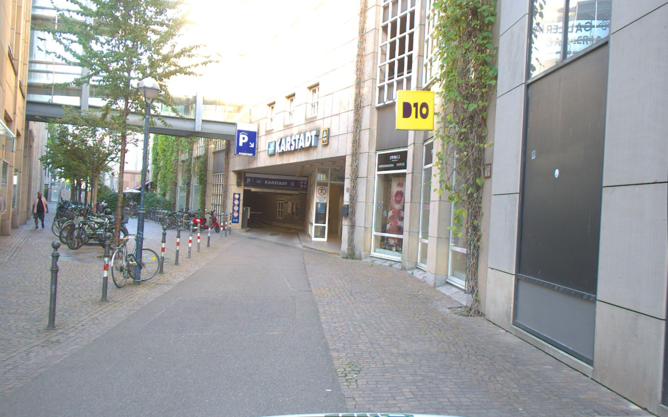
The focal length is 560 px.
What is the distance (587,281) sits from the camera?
564 centimetres

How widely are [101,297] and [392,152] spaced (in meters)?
9.82

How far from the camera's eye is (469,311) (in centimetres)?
912

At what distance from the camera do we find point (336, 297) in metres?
9.79

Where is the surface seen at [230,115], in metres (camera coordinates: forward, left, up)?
(31.89, 6.17, 4.87)

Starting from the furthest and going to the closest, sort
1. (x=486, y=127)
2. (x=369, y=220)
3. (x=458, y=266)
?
(x=369, y=220)
(x=458, y=266)
(x=486, y=127)

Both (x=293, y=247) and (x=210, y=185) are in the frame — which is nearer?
(x=293, y=247)

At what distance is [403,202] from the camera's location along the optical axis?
1655 centimetres

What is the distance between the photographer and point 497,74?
8.50m

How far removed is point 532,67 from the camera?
721cm

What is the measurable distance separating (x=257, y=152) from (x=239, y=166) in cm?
315

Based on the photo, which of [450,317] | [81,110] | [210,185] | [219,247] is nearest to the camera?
[450,317]

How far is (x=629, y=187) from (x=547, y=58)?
246 centimetres

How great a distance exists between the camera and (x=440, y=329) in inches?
294

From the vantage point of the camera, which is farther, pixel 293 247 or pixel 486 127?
pixel 293 247

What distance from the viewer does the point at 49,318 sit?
771cm

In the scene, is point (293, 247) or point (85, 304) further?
point (293, 247)

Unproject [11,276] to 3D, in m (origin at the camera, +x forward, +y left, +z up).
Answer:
(10.94, 6.39, -1.33)

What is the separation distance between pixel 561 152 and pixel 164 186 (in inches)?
1871

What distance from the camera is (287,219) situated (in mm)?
37280

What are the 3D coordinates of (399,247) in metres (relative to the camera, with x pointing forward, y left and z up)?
(16.55, -1.77, -1.21)

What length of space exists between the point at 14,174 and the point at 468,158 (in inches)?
688

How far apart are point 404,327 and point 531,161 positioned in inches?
104
